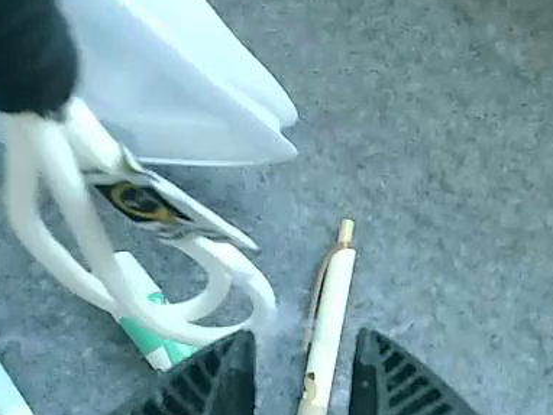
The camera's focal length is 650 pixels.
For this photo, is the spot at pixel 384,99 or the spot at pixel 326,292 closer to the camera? the spot at pixel 326,292
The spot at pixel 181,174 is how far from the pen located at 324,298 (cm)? ~8.5 centimetres
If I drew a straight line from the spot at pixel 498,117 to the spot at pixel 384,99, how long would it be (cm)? ~5.5 centimetres
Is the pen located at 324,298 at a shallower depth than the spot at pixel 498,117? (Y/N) Y
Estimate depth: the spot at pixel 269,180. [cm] ~29.0 centimetres
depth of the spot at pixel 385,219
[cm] ~28.4 centimetres
